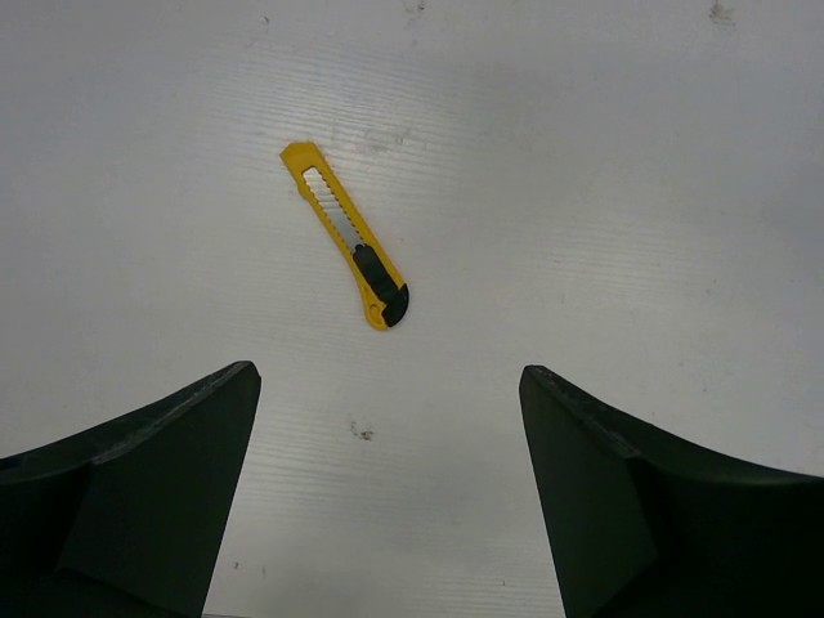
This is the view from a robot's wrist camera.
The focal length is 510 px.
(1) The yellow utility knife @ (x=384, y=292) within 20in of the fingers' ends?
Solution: Yep
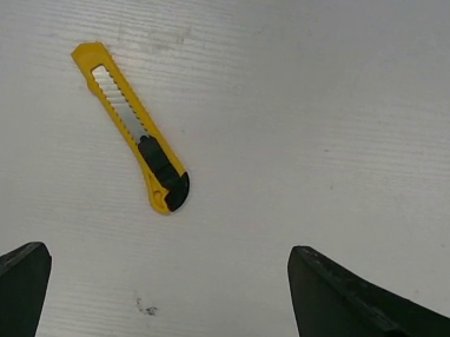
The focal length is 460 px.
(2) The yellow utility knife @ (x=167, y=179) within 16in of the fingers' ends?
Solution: Yep
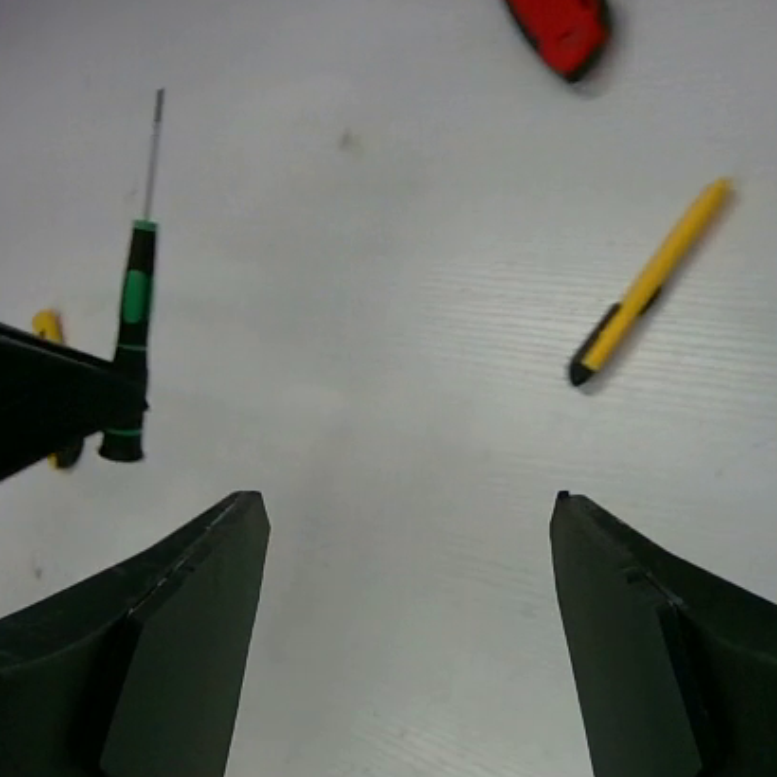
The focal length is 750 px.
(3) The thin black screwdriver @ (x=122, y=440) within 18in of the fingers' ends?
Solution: Yep
